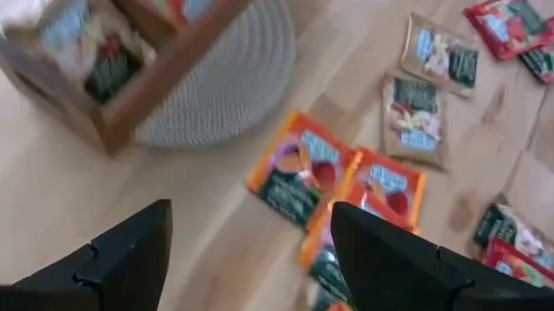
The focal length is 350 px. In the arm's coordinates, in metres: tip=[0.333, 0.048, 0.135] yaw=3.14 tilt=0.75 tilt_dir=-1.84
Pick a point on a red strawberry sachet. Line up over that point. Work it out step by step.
Red strawberry sachet: at (508, 22)
Going straight down, the gripper lands at: (196, 257)
Error right in the picture ≈ 0.309 m
Error up in the picture ≈ 0.232 m
Picture right, in the arm's axes = (cos(yaw), sin(yaw)) = (cos(3.14), sin(3.14)) = (-1.000, 0.002)
Picture up, in the arm's axes = (-sin(yaw), cos(yaw)) = (-0.002, -1.000)
Move = error right · picture right + error up · picture up = 0.309 · (-1.000, 0.002) + 0.232 · (-0.002, -1.000) = (-0.309, -0.231) m
New position = tip + move = (0.333, 0.048) + (-0.309, -0.231) = (0.024, -0.183) m
Distance to move = √((-0.309)² + (-0.231)²) = 0.386 m
Lined up already (within 0.02 m)? 0.386 ≥ 0.02, so no
